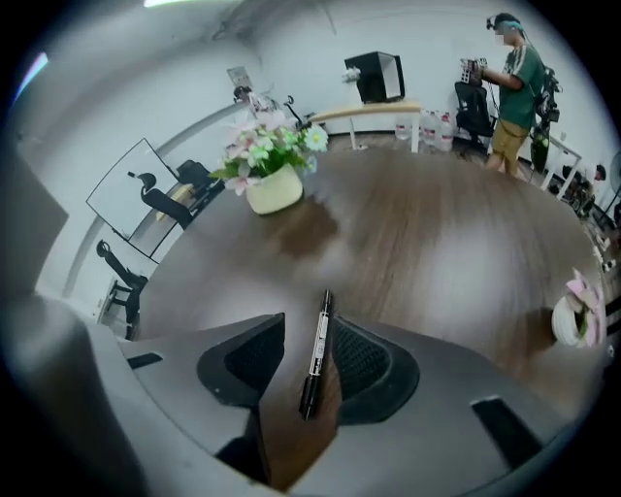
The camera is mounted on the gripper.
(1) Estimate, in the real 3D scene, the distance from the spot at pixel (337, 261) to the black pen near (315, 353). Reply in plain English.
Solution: I get 4.6 inches.
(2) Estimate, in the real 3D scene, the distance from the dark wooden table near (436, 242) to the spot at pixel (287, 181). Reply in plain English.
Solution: I get 10.8 inches.
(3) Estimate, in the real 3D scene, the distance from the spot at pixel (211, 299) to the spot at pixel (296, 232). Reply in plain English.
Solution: I get 7.9 inches.
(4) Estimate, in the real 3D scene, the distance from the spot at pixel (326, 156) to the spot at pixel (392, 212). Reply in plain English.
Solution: I get 12.4 inches.
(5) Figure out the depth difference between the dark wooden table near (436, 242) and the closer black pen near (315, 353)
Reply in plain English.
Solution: It's 1.3 inches farther away.
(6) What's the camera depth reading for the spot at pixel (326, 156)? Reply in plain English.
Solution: About 16.6 inches from the camera.
